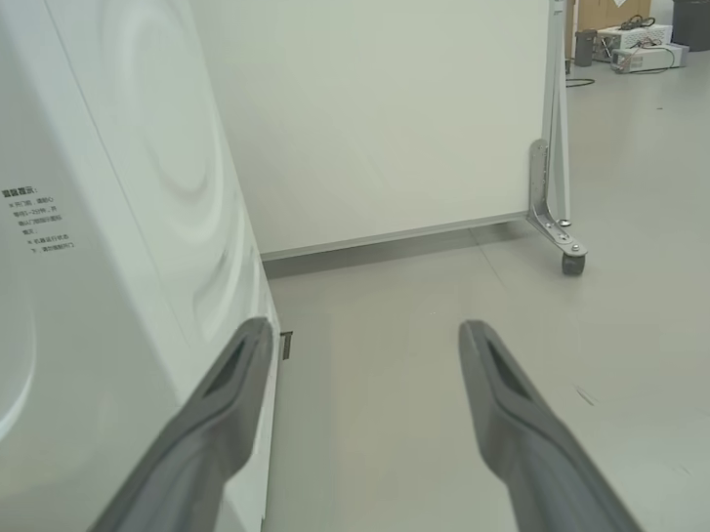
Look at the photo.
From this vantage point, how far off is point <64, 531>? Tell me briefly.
Depth: 16.7 inches.
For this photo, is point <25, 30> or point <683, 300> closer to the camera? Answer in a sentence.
Point <25, 30> is closer.
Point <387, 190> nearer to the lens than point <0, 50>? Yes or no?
no
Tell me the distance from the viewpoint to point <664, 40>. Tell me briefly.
Looks like 91.9 inches.
